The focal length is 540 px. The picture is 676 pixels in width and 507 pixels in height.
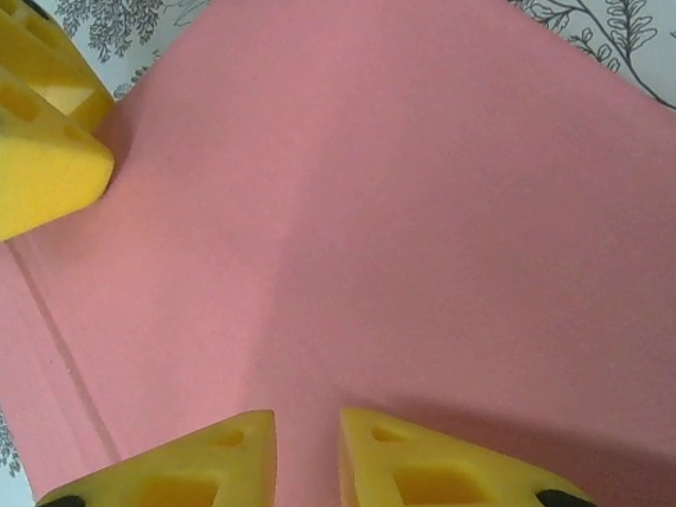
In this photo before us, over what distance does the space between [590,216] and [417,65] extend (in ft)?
0.15

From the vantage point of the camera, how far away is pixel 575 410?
90 millimetres

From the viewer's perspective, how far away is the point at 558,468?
89 mm

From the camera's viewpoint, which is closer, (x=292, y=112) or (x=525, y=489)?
(x=525, y=489)

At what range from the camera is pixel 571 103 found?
0.337 feet

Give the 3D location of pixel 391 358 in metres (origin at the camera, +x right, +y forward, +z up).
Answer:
(0.010, 0.104, -0.020)

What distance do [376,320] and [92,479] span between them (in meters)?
0.06

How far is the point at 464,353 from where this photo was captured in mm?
99

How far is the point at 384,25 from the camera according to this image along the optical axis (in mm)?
118

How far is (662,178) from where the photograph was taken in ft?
0.31

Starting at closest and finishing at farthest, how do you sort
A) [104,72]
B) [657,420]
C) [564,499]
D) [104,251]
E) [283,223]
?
[564,499], [657,420], [283,223], [104,251], [104,72]

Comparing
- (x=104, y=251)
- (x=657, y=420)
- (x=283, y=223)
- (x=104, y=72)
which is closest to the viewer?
(x=657, y=420)

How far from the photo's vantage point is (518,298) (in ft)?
0.32

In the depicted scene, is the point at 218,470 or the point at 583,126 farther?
the point at 583,126

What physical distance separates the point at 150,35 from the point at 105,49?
29mm

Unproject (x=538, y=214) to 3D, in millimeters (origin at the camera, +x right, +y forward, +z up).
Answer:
(36, 100, 7)

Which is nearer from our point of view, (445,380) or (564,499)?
(564,499)

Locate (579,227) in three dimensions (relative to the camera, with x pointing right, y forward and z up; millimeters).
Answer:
(42, 97, 5)

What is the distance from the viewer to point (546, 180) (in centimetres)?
10.1

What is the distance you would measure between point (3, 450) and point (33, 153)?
0.20 metres

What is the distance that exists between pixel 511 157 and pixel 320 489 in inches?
2.85

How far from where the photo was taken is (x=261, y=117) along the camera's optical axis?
0.13m

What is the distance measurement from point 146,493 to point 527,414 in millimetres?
60
